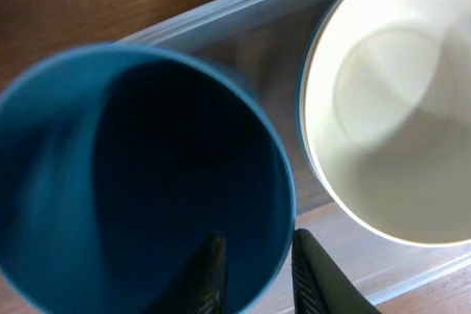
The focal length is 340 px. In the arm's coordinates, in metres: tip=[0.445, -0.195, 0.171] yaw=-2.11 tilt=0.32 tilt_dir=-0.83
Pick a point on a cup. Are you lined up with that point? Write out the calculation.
Cup: at (444, 92)
Going straight down, the gripper lands at: (240, 137)
Error right in the picture ≈ 0.150 m
Error up in the picture ≈ 0.037 m
Picture right, in the arm's axes = (cos(yaw), sin(yaw)) = (cos(-2.11), sin(-2.11)) = (-0.513, -0.858)
Picture up, in the arm's axes = (-sin(yaw), cos(yaw)) = (0.858, -0.513)
Move = error right × picture right + error up × picture up = 0.150 × (-0.513, -0.858) + 0.037 × (0.858, -0.513) = (-0.045, -0.148) m
New position = tip + move = (0.445, -0.195) + (-0.045, -0.148) = (0.400, -0.343) m
Length of the move = √((-0.045)² + (-0.148)²) = 0.155 m
Lined up (within 0.02 m)? 0.155 ≥ 0.02, so no
